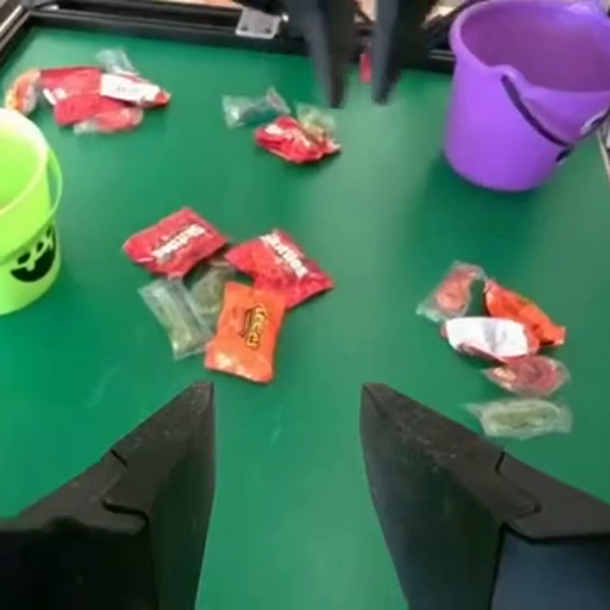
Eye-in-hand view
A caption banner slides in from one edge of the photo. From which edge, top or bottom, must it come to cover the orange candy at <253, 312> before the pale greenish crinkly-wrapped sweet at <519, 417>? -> top
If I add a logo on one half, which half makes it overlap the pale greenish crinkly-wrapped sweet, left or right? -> right
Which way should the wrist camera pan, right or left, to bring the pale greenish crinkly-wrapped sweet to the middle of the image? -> right
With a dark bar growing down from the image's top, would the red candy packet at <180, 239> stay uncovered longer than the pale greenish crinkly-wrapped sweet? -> no
